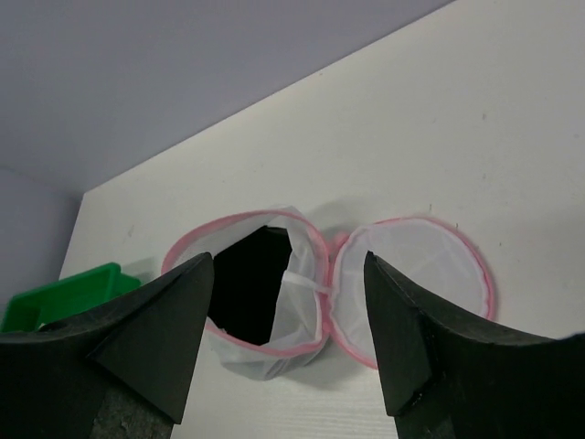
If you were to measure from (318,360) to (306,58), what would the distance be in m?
0.445

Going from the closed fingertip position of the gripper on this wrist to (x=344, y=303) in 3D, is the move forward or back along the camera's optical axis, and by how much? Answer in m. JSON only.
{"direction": "forward", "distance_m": 0.236}

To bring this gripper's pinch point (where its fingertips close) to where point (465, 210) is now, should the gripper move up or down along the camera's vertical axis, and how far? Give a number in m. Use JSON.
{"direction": "up", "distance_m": 0.026}

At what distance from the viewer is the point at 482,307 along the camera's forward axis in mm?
325

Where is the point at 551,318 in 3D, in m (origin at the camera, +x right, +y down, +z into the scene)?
(0.208, 0.084, 0.295)

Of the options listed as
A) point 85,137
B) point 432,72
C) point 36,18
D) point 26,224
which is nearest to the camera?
point 432,72

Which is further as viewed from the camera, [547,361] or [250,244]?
[250,244]

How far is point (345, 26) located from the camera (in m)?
0.520

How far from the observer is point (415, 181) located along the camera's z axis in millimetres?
413

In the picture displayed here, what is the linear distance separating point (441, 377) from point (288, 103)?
57.1cm

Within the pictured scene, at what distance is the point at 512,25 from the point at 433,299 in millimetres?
467

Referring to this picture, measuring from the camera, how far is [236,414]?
42.0 cm

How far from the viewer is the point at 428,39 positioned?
0.485 meters

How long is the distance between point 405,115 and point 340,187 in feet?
0.401

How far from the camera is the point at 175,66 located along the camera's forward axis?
0.576 meters

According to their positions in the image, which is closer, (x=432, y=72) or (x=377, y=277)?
(x=377, y=277)

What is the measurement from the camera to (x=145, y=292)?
0.099m

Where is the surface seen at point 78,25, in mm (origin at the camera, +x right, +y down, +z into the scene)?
(-319, -277, 511)

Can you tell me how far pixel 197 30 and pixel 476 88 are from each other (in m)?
0.390

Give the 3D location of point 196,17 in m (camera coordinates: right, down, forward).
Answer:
(-0.147, -0.283, 0.504)

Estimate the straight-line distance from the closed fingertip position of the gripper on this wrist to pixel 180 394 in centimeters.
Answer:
6.2

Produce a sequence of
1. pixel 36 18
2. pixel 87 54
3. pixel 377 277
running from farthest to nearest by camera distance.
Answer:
pixel 87 54 → pixel 36 18 → pixel 377 277

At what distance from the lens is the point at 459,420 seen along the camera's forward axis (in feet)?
0.212

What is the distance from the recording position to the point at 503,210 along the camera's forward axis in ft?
1.144

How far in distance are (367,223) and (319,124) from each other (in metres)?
0.190

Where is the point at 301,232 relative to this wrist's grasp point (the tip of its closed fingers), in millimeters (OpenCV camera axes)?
(7, -2, 238)

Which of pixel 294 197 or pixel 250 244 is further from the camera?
pixel 294 197
